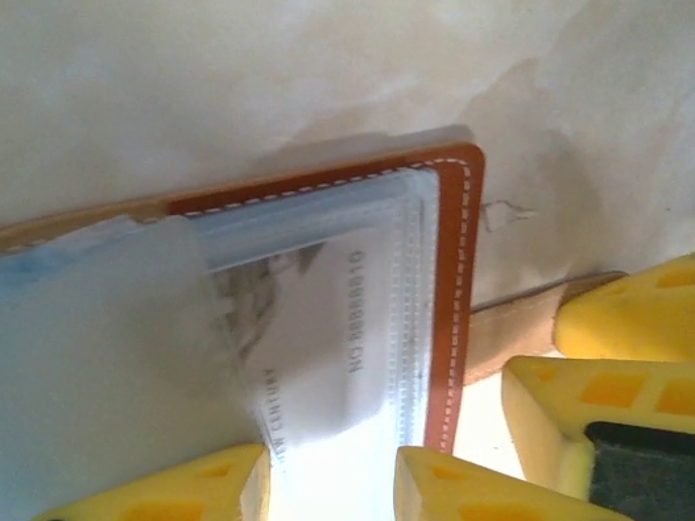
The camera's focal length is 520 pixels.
Prompt: Quick one: the frosted sheet near (60, 369) or the card holder near (453, 289), which is farther out from the camera?
Response: the card holder

Prompt: I'm wondering how far the spot at (563, 314) is from the frosted sheet near (60, 369). In centimeters, please.
Response: 11.6 cm

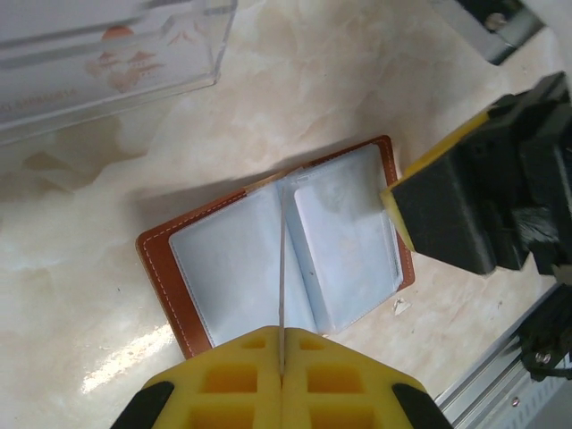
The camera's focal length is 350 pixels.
Prompt: Quick one: the spot at (234, 130) or the table near (357, 80), which is farther out from the camera?
Response: the table near (357, 80)

Prompt: I'm wondering how far the spot at (341, 164) is from the table near (357, 80). In centimeters, please.
Response: 5.2 cm

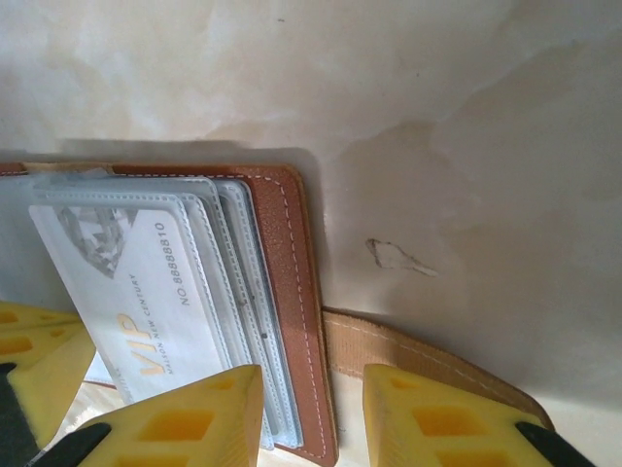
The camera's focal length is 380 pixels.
Prompt: Quick one: the spot at (189, 147) or the spot at (24, 117), which is farther out from the camera?
Response: the spot at (24, 117)

Prompt: I'm wondering how far the spot at (36, 93) is from the card holder near (286, 272). In centimeters, please.
Response: 9.1 cm

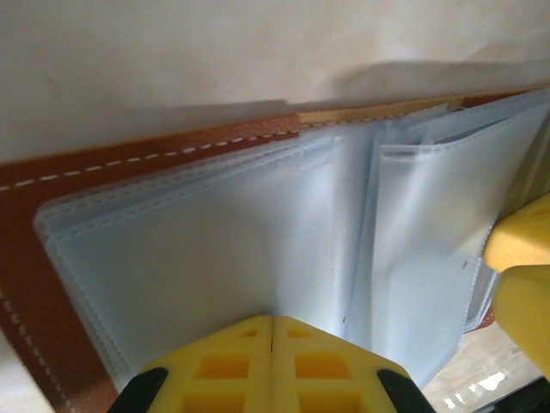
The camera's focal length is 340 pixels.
Prompt: I'm wondering how far the pale sleeves near (215, 241) is from the spot at (286, 305). In centimeters, please.
Response: 3.2 cm

